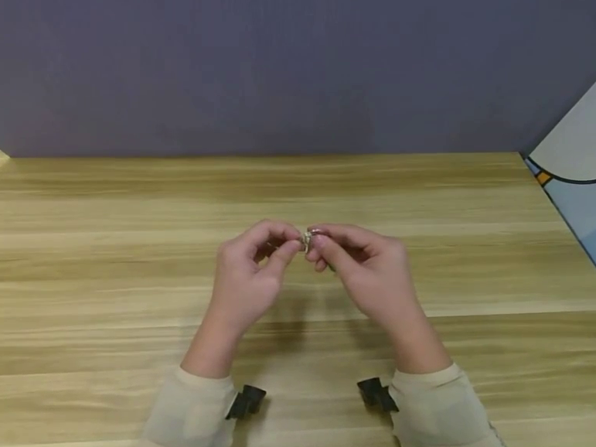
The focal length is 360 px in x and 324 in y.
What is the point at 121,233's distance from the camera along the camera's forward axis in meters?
0.560

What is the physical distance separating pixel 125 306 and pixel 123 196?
0.740 ft

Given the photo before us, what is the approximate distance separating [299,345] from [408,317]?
187 millimetres

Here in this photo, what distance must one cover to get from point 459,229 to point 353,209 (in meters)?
0.176

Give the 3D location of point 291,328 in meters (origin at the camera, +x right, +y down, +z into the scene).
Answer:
(-0.009, 0.158, 0.487)

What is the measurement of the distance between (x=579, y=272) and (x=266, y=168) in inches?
21.46

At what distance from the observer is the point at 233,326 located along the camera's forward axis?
0.333m

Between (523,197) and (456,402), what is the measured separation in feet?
1.609

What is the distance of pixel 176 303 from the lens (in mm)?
491

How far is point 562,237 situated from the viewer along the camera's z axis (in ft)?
1.995

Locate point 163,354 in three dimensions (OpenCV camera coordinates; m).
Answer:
(-0.169, 0.184, 0.446)

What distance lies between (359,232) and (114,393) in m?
0.357

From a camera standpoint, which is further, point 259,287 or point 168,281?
point 168,281

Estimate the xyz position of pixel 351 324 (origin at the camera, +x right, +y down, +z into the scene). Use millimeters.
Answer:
(72, 154, 494)

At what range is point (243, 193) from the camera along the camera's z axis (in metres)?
0.633

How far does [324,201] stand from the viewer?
0.633 meters

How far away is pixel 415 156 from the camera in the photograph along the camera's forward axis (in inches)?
29.18

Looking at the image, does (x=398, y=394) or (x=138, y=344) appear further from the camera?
(x=138, y=344)

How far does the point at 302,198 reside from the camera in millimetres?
635

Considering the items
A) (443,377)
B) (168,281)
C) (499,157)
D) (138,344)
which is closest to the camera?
(443,377)

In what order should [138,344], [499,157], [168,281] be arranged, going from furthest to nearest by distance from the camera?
[499,157]
[168,281]
[138,344]

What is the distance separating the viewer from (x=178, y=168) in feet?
2.232

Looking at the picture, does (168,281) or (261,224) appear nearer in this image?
(261,224)
